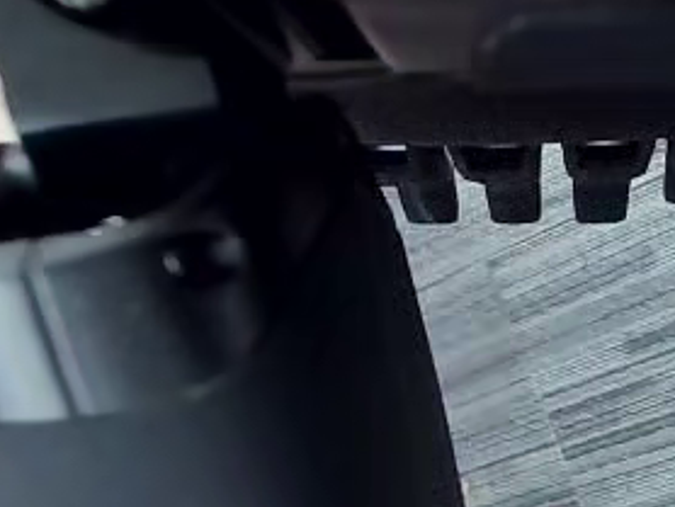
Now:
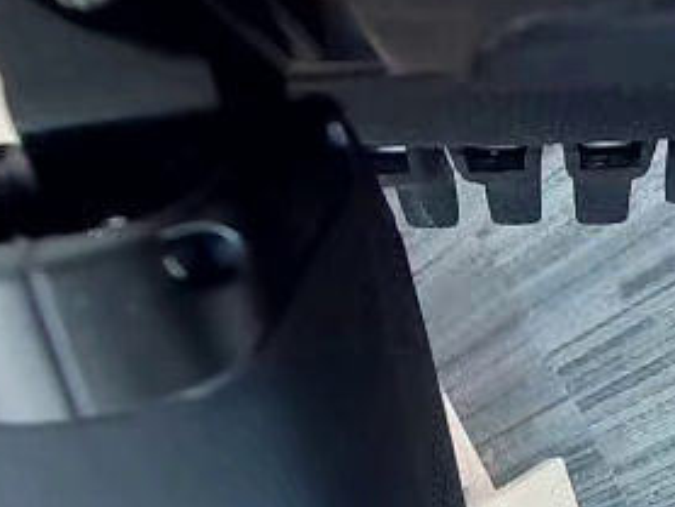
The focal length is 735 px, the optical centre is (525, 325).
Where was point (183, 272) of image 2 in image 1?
on the gripper
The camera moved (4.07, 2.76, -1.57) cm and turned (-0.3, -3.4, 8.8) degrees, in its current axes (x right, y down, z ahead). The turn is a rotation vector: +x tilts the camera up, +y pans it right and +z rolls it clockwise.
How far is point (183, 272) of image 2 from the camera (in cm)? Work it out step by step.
Match in image 1: it moves with the camera, so can't triangulate
Estimated depth ≈ 4.5 cm
